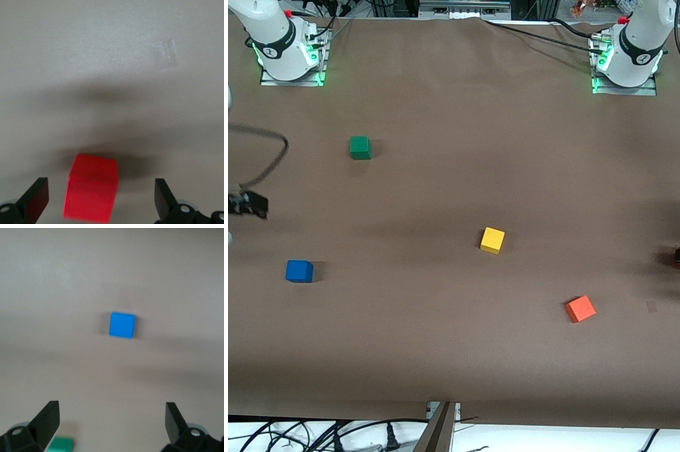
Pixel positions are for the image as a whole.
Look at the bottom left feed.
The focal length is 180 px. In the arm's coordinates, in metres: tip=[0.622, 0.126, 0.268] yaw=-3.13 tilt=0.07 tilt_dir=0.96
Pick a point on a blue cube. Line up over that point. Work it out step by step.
Blue cube: at (122, 325)
Going straight down, the gripper lands at: (125, 345)
Offset right in the image ≈ -0.003 m
Offset up in the image ≈ 0.055 m
Image right, in the arm's axes = (cos(yaw), sin(yaw)) = (cos(-3.13), sin(-3.13)) = (-1.000, -0.012)
Image up, in the arm's axes = (-sin(yaw), cos(yaw)) = (0.012, -1.000)
Move = offset right × image right + offset up × image up = -0.003 × (-1.000, -0.012) + 0.055 × (0.012, -1.000) = (0.004, -0.055) m
Target = tip + move = (0.622, 0.126) + (0.004, -0.055) = (0.626, 0.071) m
Length of the move = √(0.004² + (-0.055)²) = 0.055 m
Lined up before the move (within 0.02 m)? 0.055 ≥ 0.02, so no
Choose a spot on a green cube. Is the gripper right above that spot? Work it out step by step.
Green cube: at (62, 445)
Going straight down, the gripper lands at: (125, 345)
Offset right in the image ≈ -0.170 m
Offset up in the image ≈ -0.264 m
Image right, in the arm's axes = (cos(yaw), sin(yaw)) = (cos(-3.13), sin(-3.13)) = (-1.000, -0.012)
Image up, in the arm's axes = (-sin(yaw), cos(yaw)) = (0.012, -1.000)
Move = offset right × image right + offset up × image up = -0.170 × (-1.000, -0.012) + (-0.264) × (0.012, -1.000) = (0.167, 0.266) m
Target = tip + move = (0.622, 0.126) + (0.167, 0.266) = (0.789, 0.392) m
Length of the move = √(0.167² + 0.266²) = 0.314 m
Lined up (within 0.02 m)? 0.314 ≥ 0.02, so no
